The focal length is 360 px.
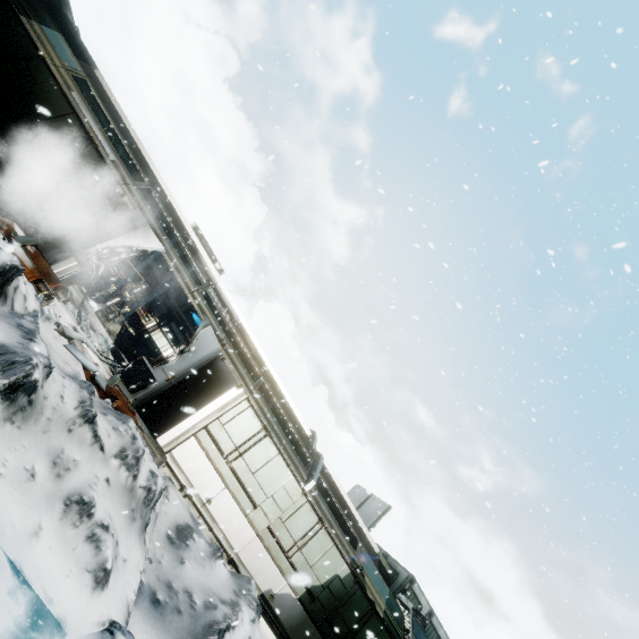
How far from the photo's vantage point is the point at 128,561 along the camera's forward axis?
599cm

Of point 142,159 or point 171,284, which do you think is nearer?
point 142,159

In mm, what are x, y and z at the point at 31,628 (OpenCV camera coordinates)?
(-3221, 3433, 4155)

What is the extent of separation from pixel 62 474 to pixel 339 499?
11760 mm

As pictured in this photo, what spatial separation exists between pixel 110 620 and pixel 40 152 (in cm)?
1034

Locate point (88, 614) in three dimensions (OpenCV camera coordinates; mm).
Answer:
(-2922, 3719, 4704)

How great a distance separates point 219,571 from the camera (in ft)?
27.1

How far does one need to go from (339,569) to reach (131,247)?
11759 mm

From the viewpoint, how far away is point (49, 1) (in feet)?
38.5

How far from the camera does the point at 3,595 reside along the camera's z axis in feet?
12.5

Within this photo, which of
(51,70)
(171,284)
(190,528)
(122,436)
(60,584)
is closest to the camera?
(60,584)

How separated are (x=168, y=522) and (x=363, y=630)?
838cm

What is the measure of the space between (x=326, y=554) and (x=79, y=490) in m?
8.98

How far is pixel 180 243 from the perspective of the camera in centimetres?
1213

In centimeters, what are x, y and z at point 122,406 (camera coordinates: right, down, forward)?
(-450, 196, 833)

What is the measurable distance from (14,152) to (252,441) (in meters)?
9.91

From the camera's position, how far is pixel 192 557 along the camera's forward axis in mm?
7814

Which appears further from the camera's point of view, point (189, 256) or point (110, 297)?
point (110, 297)

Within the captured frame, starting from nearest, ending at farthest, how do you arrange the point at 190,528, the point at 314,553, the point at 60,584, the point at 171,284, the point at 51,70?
the point at 60,584, the point at 190,528, the point at 51,70, the point at 314,553, the point at 171,284

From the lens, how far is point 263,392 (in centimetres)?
1660

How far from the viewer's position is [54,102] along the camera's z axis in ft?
30.9

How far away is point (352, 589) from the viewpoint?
12167 mm
